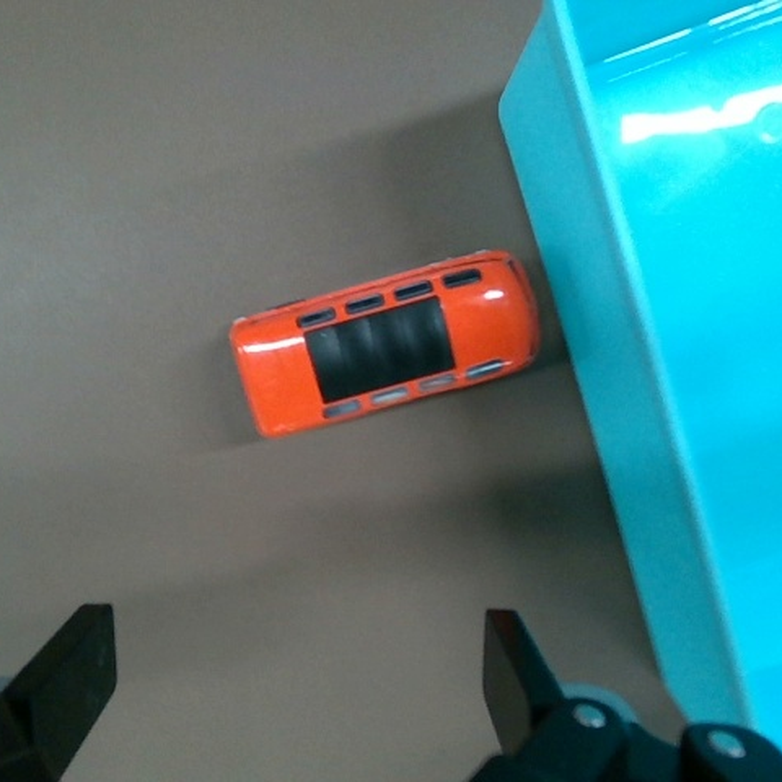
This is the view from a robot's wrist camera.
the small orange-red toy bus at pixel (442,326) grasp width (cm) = 4.6
